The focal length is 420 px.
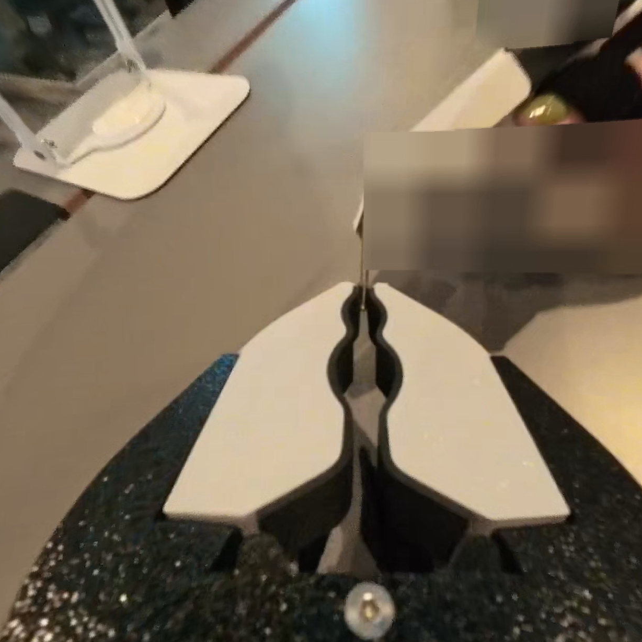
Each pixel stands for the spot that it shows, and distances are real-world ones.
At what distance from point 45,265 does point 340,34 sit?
343 mm

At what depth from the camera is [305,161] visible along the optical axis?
1.074ft

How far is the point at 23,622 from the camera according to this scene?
5.6 cm

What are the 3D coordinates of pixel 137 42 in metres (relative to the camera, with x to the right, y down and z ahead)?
(-1.023, -1.594, 2.526)

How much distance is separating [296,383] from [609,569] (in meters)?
0.060

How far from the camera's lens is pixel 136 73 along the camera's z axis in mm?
470

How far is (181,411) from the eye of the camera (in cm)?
8.5

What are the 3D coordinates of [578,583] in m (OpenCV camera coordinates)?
(0.035, 0.035, 0.053)

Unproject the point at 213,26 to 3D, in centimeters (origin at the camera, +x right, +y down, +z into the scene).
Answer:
(-12.4, -35.4, 52.0)

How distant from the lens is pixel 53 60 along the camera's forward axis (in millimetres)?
2583

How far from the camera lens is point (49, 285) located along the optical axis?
0.341m

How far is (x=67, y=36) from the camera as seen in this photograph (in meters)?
2.576

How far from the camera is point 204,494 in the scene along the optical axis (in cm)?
6.9

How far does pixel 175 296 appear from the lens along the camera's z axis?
293mm
